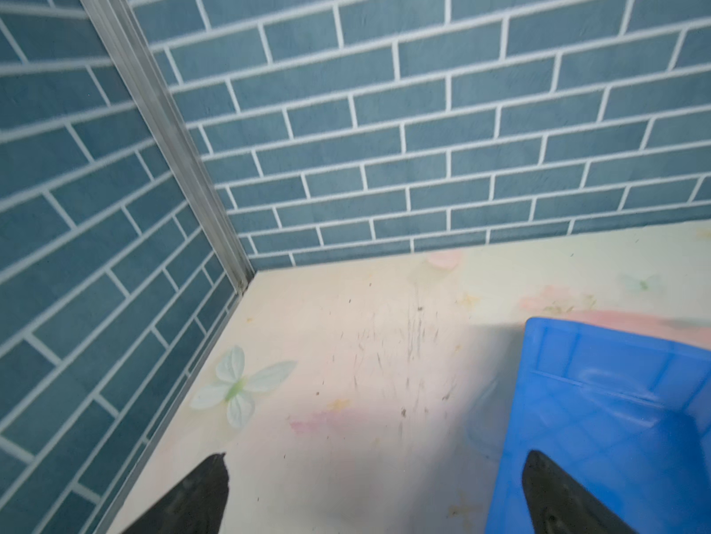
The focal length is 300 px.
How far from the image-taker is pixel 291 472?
254mm

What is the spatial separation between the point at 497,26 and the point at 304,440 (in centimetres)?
45.8

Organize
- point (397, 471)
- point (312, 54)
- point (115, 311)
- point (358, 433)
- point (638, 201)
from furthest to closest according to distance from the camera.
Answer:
1. point (638, 201)
2. point (312, 54)
3. point (115, 311)
4. point (358, 433)
5. point (397, 471)

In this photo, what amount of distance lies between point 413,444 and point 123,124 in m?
0.467

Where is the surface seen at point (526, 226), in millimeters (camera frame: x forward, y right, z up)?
(460, 273, 58)

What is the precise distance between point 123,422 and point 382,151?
1.444 feet

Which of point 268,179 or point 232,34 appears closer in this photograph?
point 232,34

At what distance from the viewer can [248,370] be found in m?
0.361

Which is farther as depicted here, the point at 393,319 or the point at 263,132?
the point at 263,132

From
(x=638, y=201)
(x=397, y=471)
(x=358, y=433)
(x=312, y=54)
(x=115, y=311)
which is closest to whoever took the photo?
(x=397, y=471)

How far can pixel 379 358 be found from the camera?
0.327 meters

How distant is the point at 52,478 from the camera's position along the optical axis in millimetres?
272

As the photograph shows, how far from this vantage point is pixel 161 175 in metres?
0.435

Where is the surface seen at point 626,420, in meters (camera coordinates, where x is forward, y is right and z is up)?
(0.216, 0.215, -0.114)

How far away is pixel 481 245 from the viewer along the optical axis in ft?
1.486

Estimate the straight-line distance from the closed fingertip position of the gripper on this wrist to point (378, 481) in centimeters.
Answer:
17.6

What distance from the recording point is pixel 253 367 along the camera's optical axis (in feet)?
1.190

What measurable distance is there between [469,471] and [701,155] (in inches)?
19.38

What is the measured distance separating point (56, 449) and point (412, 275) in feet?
1.346

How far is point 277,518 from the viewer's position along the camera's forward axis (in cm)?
22.9

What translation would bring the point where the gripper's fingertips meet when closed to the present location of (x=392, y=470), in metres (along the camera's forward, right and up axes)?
(0.144, 0.025, -0.100)

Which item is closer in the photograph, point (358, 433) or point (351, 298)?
point (358, 433)

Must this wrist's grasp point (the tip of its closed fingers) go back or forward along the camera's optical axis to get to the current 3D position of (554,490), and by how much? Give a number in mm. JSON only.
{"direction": "back", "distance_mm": 23}

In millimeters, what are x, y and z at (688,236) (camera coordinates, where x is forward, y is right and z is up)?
(368, 441, 37)

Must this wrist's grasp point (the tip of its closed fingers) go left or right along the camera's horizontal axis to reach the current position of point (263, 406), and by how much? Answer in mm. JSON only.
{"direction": "left", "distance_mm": 102}

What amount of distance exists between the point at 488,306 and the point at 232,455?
309 millimetres

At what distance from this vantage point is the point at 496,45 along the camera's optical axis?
347 millimetres
